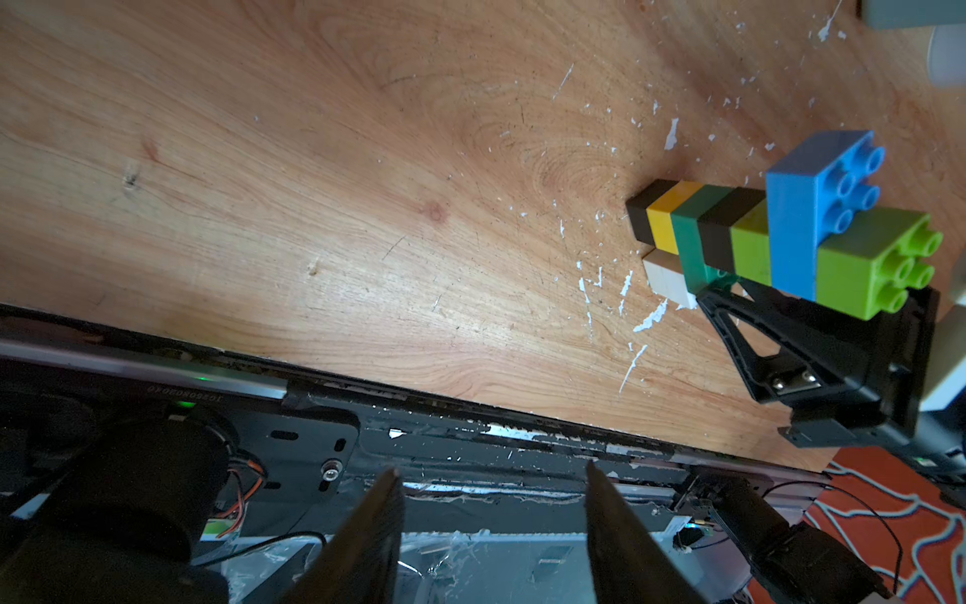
Question: After going 3.7 inches forward, am I still short of the lime brick located at x=870, y=260? True or false?
Answer: false

Question: Is the blue brick located at x=820, y=187 still farther away than 5 inches along the line the tool tip is pointing? True or false?
Answer: false

Question: The lime brick located at x=870, y=260: left or right of the hand?
Answer: right

